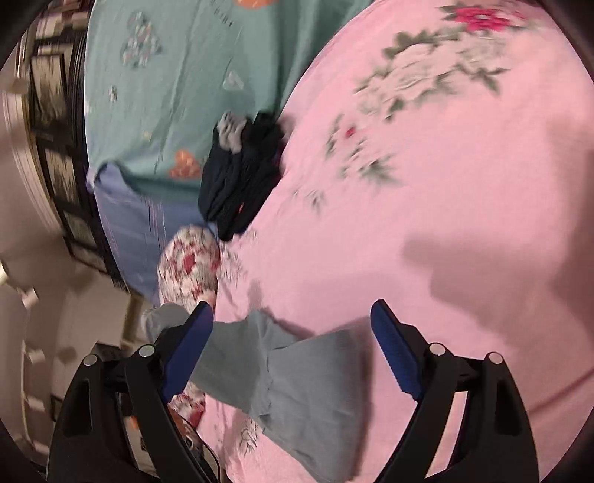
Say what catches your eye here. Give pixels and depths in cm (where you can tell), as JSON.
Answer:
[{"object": "pants", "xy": [297, 386]}, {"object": "pink sheet", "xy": [464, 223], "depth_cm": 12.7}]

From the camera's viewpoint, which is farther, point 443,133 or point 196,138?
point 196,138

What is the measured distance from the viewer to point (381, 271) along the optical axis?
0.187m

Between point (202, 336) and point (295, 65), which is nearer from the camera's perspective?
point (202, 336)

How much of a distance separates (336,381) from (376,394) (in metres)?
0.040

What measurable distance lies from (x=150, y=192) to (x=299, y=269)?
69.9cm

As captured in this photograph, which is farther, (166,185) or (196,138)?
(166,185)

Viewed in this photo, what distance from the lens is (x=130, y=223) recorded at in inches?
35.49

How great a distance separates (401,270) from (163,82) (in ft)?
2.116

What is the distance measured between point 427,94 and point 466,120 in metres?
0.063

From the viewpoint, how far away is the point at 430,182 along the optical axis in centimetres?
16.1

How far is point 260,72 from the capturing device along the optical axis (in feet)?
1.342

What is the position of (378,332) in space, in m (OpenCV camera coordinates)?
(0.041, 0.044, 0.100)

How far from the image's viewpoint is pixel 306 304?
27.3cm

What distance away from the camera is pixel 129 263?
126.9 cm

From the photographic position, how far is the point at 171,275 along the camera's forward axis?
0.817 m

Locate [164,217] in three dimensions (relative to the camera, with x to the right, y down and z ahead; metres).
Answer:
(-0.548, -0.105, 0.859)

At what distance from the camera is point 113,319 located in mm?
1816
